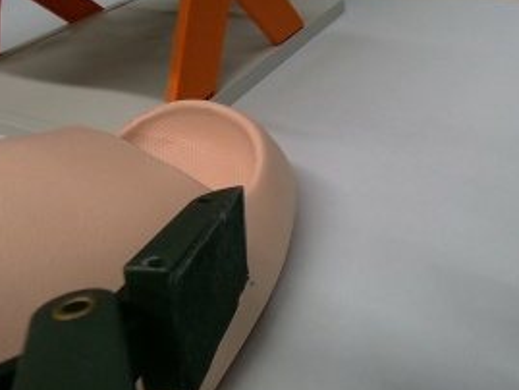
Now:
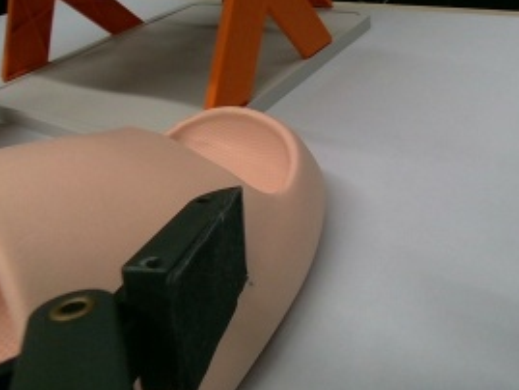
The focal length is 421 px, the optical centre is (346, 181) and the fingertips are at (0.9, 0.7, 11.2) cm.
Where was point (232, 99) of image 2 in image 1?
[196, 91]
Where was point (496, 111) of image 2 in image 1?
[476, 96]
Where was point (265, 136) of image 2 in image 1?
[229, 131]
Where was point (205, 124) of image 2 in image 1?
[164, 120]
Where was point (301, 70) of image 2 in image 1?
[272, 58]
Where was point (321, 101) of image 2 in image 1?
[292, 90]
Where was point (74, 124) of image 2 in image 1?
[25, 122]
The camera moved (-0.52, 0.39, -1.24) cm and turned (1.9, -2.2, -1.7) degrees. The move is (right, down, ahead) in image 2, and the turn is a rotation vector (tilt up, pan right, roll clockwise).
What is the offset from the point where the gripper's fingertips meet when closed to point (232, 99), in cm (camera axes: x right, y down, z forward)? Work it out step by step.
In image 1: (196, 91)
Lens distortion: small
Without the rotation = (196, 91) rotated by (-1.9, 2.2, 1.7) degrees = (217, 102)
Parallax in x = 217 - 232 = -15 px
Pixels from centre = 217 - 346 = -129 px
Depth = (focal length × move right - pixels from centre × move ahead) / parallax = (421 × (-0.52) - (-129) × (-1.24)) / (-15) = (-218.92 - 159.96) / (-15) = -378.88 / (-15) = 25.3 cm
Right of the camera = (x - centre x) × depth / focal length = (232 - 346) × 25.3 / 421 = -6.9 cm
Down from the camera = (y - centre y) × depth / focal length = (99 - 181) × 25.3 / 421 = -4.9 cm
Offset = (right, down, depth) - fingertips = (-6.9, -4.9, 25.3) - (0.9, 0.7, 11.2) = (-7.8, -5.6, 14.1) cm
Would closing now pinch that exact spot? no
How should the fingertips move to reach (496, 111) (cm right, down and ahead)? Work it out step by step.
In image 1: (476, 96)
Lens distortion: small
Without the rotation = (476, 96) rotated by (-1.9, 2.2, 1.7) degrees = (495, 114)
Parallax in y = 114 - 111 = 3 px, too small to triangulate
Estimated depth ≈ 25.9 cm
Right of the camera = (x - centre x) × depth / focal length = (496 - 346) × 25.9 / 421 = 9.2 cm
Down from the camera = (y - centre y) × depth / focal length = (111 - 181) × 25.9 / 421 = -4.3 cm
Offset = (right, down, depth) - fingertips = (9.2, -4.3, 25.9) - (0.9, 0.7, 11.2) = (8.3, -5.0, 14.7) cm
Would closing now pinch that exact spot? no
